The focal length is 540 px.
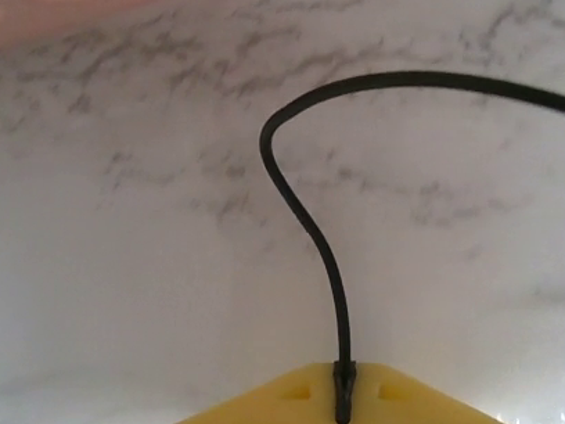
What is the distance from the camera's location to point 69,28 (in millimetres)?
97

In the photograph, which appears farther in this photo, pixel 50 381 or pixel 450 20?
pixel 50 381

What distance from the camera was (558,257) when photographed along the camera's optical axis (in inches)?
3.56

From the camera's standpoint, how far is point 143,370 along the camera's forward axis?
0.105 metres

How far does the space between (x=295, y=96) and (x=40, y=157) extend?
4.8cm

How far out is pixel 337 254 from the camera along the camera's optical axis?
97 mm

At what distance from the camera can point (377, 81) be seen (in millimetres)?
91

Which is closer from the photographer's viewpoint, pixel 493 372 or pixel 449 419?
pixel 449 419

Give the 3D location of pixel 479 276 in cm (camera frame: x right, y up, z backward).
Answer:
(3.5, -1.1, -9.3)

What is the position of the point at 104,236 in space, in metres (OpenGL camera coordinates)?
(-0.032, -0.005, -0.103)

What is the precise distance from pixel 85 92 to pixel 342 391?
0.222ft

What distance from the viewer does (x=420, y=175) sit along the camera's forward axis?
0.303 feet

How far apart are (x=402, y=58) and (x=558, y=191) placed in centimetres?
3.5

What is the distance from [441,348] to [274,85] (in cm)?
5.6

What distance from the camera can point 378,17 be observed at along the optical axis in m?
0.090

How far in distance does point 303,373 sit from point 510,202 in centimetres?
4.6

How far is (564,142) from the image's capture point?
88 mm

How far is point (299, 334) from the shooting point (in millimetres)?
100

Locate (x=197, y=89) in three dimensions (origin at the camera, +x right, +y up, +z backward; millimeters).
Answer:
(-15, 21, -96)
